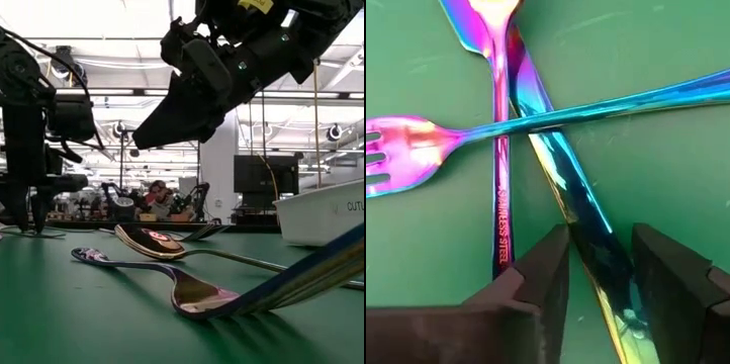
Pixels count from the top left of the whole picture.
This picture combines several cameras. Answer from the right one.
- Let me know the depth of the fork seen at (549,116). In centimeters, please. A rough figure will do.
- I'd say 10 centimeters.
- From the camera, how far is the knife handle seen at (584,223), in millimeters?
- Roughly 104 millimeters.
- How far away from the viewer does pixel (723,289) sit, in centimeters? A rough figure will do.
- Maybe 6 centimeters.
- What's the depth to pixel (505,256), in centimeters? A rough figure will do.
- I'd say 11 centimeters.
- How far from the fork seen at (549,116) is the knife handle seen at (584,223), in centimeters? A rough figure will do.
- 4 centimeters or so.
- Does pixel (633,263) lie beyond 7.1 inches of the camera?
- nope
